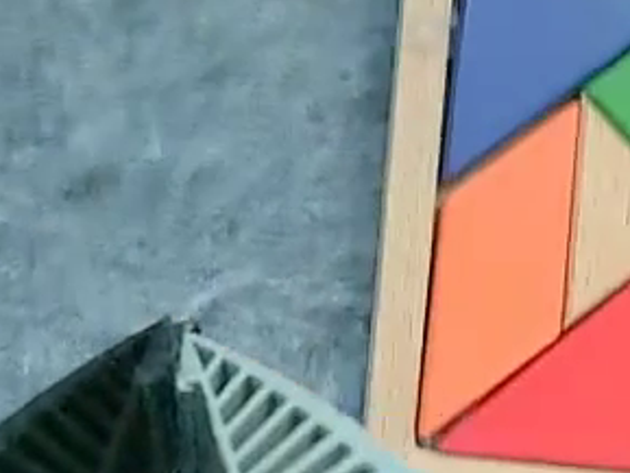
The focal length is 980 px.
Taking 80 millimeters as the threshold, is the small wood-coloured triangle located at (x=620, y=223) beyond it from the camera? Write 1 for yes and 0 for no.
1

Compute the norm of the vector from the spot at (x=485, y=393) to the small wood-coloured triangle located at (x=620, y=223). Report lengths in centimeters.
~4.4 centimeters

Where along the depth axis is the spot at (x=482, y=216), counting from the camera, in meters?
~0.204 meters

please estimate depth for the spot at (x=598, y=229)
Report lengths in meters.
~0.204 meters

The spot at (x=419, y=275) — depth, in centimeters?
~20.4 centimeters

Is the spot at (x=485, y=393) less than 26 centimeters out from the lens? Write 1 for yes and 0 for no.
1

